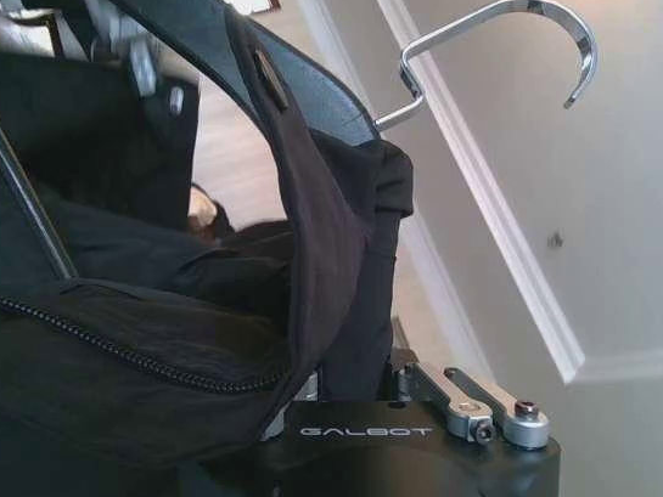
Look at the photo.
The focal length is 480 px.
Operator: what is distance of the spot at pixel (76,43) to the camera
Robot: 3.33 meters.
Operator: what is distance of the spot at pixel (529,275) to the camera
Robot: 2.87 meters.
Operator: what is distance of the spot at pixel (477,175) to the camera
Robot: 3.05 meters.
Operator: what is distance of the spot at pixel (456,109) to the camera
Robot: 3.16 meters.
